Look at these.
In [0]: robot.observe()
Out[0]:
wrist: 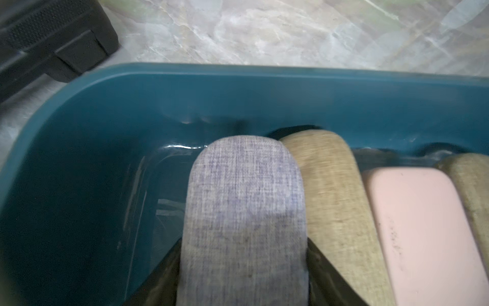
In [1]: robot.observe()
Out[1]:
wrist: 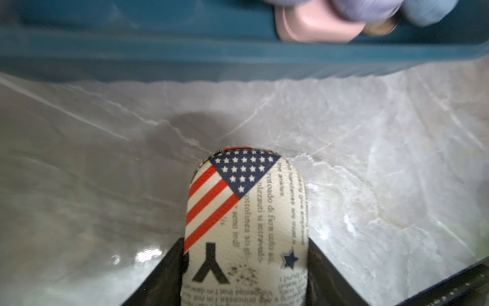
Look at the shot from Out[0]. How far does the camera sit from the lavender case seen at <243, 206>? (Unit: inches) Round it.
3 inches
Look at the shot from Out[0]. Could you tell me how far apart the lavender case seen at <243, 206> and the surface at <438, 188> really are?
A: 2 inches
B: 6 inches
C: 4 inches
B: 6 inches
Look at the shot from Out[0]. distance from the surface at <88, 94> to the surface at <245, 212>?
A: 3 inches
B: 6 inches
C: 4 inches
C: 4 inches
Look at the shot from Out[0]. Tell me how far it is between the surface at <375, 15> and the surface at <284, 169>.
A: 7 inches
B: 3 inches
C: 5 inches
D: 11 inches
D: 11 inches
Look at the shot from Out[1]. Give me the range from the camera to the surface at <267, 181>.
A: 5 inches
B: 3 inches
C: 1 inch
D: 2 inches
B: 3 inches
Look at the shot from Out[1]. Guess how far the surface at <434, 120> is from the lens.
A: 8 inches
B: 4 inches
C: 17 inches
A: 8 inches
